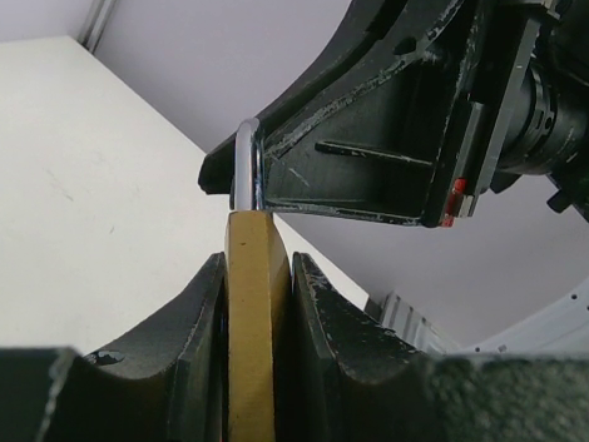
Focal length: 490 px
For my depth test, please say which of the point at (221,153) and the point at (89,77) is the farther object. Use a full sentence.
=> Ranking the point at (221,153) and the point at (89,77) by depth, the farther comes out as the point at (89,77).
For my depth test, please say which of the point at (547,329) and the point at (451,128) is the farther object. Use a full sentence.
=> Ranking the point at (547,329) and the point at (451,128) by depth, the farther comes out as the point at (547,329).
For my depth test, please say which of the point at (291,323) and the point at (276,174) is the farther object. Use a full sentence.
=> Ranking the point at (291,323) and the point at (276,174) by depth, the farther comes out as the point at (276,174).
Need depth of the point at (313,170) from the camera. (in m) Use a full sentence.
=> Looking through the camera, the point at (313,170) is about 0.169 metres away.
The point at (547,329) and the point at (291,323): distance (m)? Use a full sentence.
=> The distance of the point at (547,329) from the point at (291,323) is about 0.472 metres.
